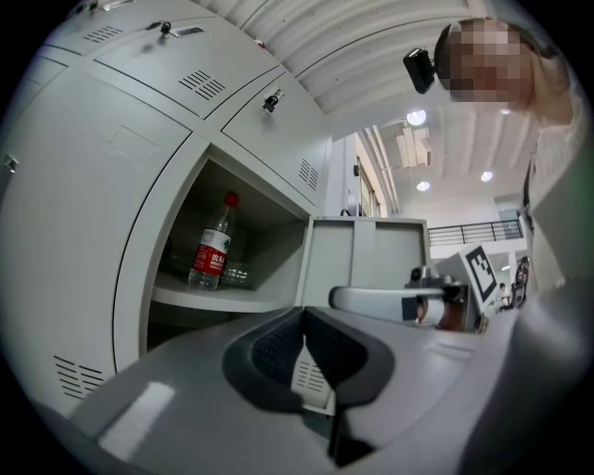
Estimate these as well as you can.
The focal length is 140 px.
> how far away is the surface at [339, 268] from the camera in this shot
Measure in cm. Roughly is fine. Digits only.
27
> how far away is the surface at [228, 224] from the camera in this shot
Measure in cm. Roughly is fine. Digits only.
30
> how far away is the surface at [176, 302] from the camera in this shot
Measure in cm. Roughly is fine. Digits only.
15
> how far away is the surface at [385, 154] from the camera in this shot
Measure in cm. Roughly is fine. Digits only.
334
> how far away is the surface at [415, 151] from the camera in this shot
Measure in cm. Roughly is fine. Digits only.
319
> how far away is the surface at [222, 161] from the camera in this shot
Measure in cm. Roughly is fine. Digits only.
19
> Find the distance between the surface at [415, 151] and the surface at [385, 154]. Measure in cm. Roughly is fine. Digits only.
113
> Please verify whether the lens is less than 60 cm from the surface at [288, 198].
yes
